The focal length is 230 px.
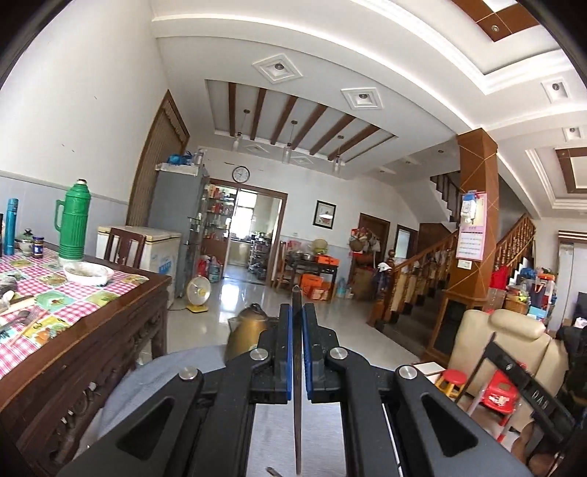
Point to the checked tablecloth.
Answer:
(73, 304)

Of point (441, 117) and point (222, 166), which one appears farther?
point (222, 166)

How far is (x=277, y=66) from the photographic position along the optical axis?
162.8 cm

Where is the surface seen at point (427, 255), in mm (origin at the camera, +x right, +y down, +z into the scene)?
(2183, 54, 3203)

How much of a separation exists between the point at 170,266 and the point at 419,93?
10.017 ft

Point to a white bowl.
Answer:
[87, 273]

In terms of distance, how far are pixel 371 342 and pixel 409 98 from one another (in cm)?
278.8

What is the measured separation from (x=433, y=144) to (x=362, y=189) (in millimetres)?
2744

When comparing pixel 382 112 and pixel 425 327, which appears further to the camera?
pixel 425 327

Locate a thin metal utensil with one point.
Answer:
(296, 367)

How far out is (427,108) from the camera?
5.390 ft

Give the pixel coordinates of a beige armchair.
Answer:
[526,346]

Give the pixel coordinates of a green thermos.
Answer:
(73, 219)

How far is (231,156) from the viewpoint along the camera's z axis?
4.323 meters

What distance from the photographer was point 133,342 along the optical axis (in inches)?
20.09

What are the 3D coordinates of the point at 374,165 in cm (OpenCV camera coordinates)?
(151.8, -161.1, 377.6)

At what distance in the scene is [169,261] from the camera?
81.23 inches

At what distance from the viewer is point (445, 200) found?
444.3cm

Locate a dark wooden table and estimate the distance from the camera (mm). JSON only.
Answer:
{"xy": [109, 341], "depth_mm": 358}

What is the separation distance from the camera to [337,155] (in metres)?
3.646

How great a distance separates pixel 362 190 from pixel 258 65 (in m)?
4.005

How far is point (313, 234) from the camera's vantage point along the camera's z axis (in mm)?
4894

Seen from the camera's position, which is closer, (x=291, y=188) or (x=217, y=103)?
(x=217, y=103)
